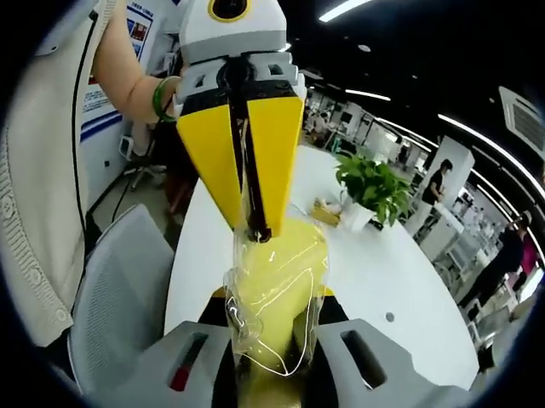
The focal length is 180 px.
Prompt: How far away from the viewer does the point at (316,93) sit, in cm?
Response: 500.1 cm.

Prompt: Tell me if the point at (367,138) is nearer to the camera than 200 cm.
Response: No.

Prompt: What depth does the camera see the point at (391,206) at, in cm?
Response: 61.7 cm.

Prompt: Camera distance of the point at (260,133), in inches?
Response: 2.7 in.

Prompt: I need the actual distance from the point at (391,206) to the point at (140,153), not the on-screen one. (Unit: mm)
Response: 2034 mm.

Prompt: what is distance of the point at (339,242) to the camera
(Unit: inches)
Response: 24.9 in.

